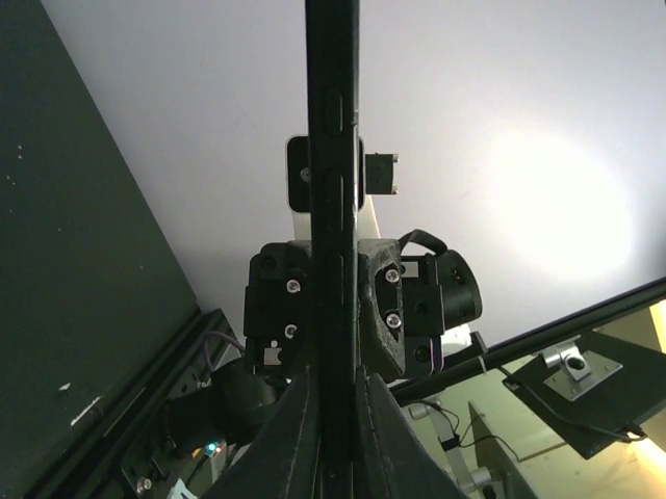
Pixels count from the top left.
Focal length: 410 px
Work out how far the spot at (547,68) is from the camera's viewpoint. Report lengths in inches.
approximately 26.8 in
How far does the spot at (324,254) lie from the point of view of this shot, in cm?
approximately 7.1 cm
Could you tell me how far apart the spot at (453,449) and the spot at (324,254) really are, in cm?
approximately 85.2 cm
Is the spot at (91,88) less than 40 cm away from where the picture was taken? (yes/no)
no
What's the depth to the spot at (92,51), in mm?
approximately 666 mm
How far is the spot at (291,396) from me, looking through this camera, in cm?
approximately 7.7 cm
